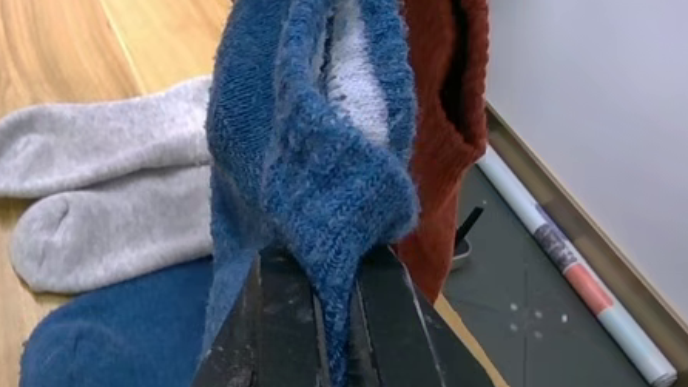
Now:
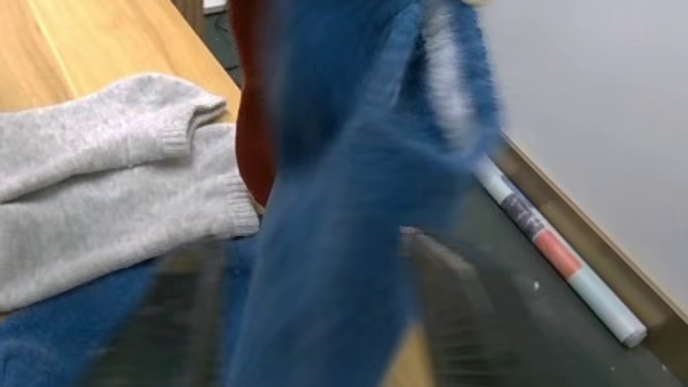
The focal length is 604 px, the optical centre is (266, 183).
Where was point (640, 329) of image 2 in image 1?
[670, 371]
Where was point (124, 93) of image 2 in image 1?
[190, 93]
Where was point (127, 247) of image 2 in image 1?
[191, 241]
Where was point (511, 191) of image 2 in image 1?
[544, 221]
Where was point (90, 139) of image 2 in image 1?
[157, 135]
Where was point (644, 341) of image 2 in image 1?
[673, 385]
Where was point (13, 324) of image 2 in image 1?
[81, 306]
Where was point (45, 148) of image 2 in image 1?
[114, 140]
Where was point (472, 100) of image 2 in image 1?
moved
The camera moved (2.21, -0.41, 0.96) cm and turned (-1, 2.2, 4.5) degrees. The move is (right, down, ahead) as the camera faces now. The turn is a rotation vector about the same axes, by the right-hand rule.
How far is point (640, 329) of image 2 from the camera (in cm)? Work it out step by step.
In image 1: (670, 371)
Lens distortion: small
Corrected for the turn = (670, 371) rotated by (1, -2.2, -4.5) degrees = (648, 325)
Parallax in x = 648 - 640 = 8 px, too small to triangulate
Depth ≈ 104.2 cm
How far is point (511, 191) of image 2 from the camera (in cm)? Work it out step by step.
In image 1: (544, 221)
Lens distortion: small
Corrected for the turn = (544, 221) rotated by (1, -2.2, -4.5) degrees = (518, 189)
Parallax in x = 518 - 511 = 7 px, too small to triangulate
Depth ≈ 124.4 cm
